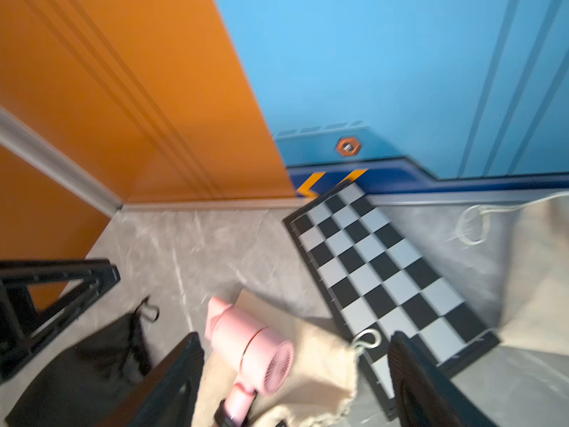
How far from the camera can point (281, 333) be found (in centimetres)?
39.0

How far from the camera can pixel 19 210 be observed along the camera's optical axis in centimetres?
60.5

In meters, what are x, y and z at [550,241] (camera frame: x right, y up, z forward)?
(0.335, -0.033, 0.287)

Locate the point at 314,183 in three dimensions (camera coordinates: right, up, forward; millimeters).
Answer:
(66, 62, 523)

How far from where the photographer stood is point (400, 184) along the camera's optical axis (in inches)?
18.11

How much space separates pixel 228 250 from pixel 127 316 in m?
0.225

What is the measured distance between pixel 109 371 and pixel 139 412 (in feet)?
1.533

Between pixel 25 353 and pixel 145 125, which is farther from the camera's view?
pixel 145 125

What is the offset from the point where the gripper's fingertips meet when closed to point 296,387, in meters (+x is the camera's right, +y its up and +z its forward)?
(0.013, -0.181, 0.247)

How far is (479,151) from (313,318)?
1.210ft

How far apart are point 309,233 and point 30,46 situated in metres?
0.550

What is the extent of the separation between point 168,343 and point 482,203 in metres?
0.609

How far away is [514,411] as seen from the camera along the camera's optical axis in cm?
26.4

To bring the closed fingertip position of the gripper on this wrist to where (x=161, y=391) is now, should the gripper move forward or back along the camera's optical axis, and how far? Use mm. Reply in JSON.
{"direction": "back", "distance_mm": 26}

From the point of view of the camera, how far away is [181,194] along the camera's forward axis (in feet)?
2.227

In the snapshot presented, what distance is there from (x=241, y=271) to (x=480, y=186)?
1.563 feet

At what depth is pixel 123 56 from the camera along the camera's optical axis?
0.383 metres

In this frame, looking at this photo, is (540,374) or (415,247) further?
(415,247)

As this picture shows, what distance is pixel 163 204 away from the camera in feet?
2.359

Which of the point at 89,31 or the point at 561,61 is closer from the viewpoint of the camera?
the point at 561,61

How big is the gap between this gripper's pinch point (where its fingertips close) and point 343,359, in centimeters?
24.9

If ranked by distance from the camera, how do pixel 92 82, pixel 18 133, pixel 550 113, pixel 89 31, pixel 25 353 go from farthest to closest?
pixel 18 133 > pixel 92 82 > pixel 89 31 > pixel 550 113 > pixel 25 353

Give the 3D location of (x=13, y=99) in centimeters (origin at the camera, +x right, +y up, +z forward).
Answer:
(-56.7, 22.3, 52.1)

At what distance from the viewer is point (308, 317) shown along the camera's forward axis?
1.295 feet

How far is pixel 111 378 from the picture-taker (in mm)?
398

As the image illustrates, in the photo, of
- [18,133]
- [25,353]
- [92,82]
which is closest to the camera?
[25,353]

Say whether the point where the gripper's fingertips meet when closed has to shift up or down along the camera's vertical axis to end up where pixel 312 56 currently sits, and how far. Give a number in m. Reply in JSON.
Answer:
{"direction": "up", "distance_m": 0.249}
